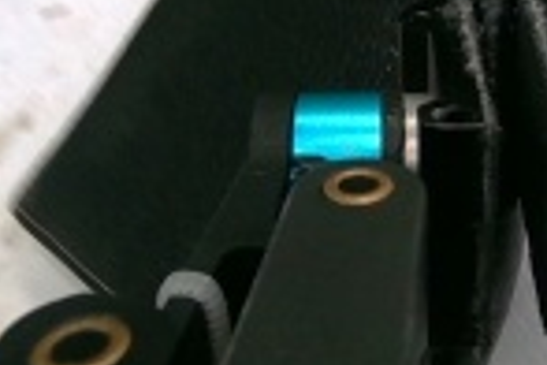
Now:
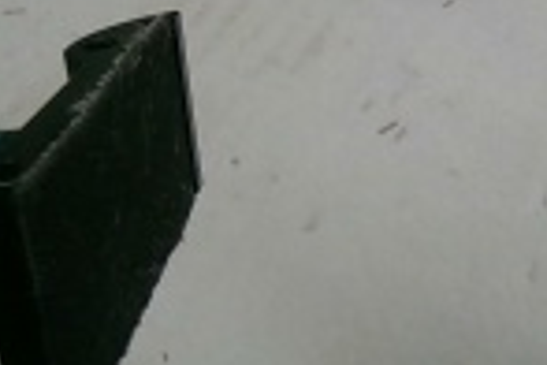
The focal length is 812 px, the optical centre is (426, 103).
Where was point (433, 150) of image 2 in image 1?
out of view
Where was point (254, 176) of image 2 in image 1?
hidden
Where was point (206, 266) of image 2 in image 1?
out of view
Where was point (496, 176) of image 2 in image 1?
out of view
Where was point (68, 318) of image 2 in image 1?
on the gripper
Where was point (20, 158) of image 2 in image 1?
on the gripper
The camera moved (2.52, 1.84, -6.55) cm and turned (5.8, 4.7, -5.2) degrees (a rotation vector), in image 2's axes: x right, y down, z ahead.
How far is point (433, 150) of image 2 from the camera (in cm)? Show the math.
In image 1: out of view, so can't triangulate
Depth by eye ≈ 20.2 cm
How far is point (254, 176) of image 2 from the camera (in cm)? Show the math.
In image 1: hidden, so can't triangulate
Depth by eye ≈ 20.8 cm
